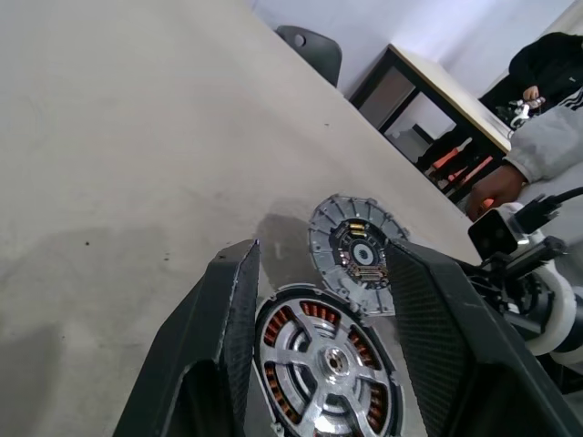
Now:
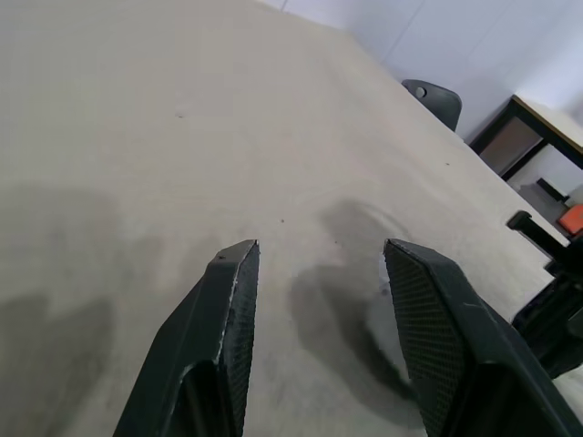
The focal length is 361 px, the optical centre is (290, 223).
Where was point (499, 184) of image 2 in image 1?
[376, 134]
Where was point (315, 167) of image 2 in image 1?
[167, 130]
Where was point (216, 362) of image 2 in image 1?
on the gripper
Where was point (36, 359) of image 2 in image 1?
out of view
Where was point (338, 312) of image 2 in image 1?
hidden
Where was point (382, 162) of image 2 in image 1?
[252, 119]
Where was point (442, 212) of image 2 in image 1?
[318, 170]
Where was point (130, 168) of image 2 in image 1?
out of view
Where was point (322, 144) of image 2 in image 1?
[177, 101]
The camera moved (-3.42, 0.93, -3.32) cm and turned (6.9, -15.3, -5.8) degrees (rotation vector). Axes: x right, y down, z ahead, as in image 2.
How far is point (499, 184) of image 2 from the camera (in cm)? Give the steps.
Same point in image 1: (376, 134)
Lens distortion: small
Without the rotation = (376, 134) rotated by (-6.9, 15.3, 5.8) degrees = (492, 187)
Shift in x = 492 - 499 = -7 px, too small to triangulate
Depth ~ 57.4 cm
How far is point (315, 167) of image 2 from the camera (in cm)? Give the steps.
Same point in image 1: (167, 130)
Lens distortion: small
Without the rotation = (167, 130) rotated by (-6.9, 15.3, 5.8) degrees = (276, 172)
Shift in x = 276 - 315 = -39 px
Pixels from centre = 276 - 290 = -14 px
Depth = (focal length * move right - pixels from centre * move ahead) / shift = (361 * (-3.42) - (-14) * (-3.32)) / (-39) = (-1234.62 - 46.48) / (-39) = -1281.1 / (-39) = 32.8 cm
